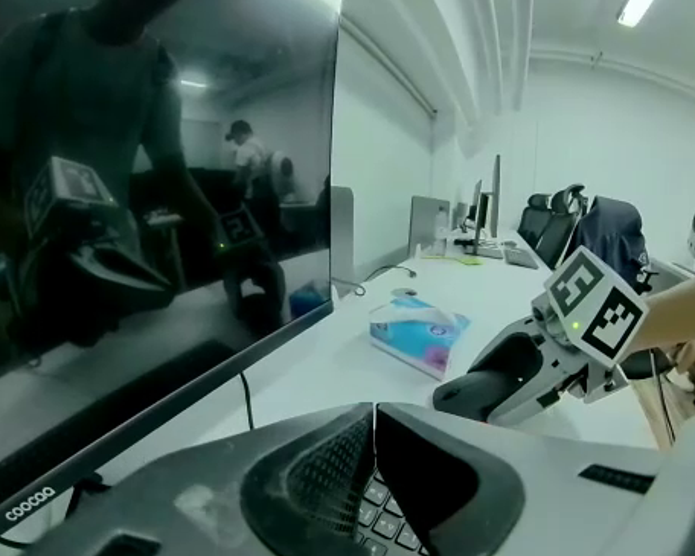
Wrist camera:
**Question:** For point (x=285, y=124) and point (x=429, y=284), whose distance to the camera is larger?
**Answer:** point (x=429, y=284)

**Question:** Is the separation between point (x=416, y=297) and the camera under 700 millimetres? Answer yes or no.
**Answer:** Yes.

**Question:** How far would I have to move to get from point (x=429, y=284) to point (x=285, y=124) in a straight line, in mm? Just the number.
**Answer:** 575

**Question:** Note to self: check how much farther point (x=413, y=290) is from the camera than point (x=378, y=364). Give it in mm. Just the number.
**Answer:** 271

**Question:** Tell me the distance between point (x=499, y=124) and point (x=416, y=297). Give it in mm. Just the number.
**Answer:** 2815

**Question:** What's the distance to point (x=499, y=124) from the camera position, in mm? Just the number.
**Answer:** 2053

